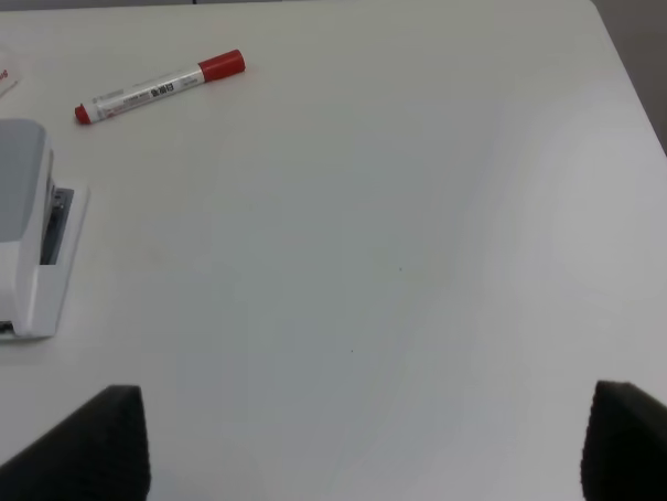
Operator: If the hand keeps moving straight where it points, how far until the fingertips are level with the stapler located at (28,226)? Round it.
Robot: 0.30 meters.
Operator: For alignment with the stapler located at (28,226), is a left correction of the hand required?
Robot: Yes.
